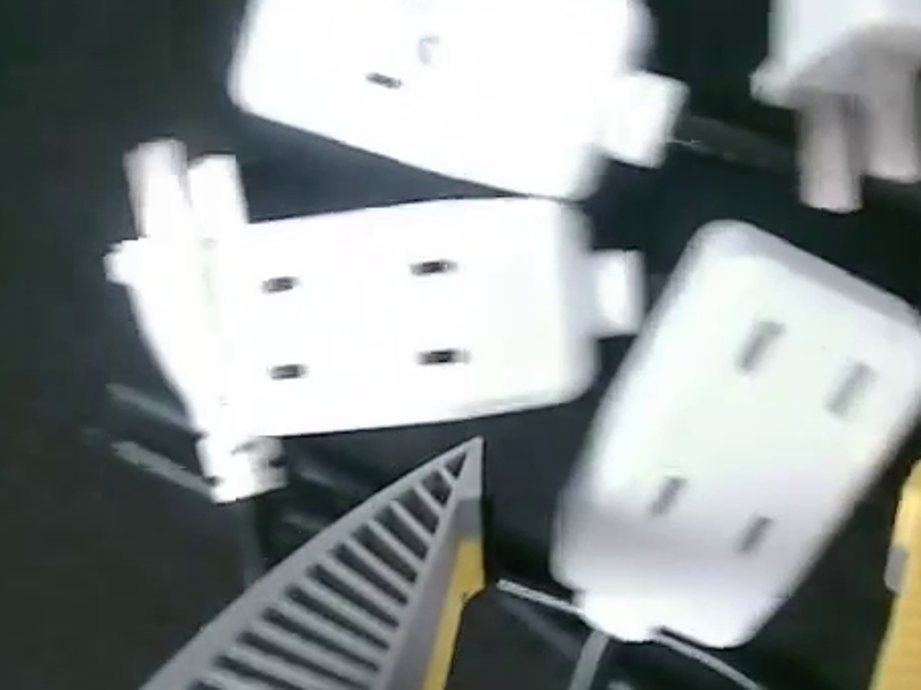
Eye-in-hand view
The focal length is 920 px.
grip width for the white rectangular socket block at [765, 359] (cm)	3
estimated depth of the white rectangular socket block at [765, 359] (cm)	11
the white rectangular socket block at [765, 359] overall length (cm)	5
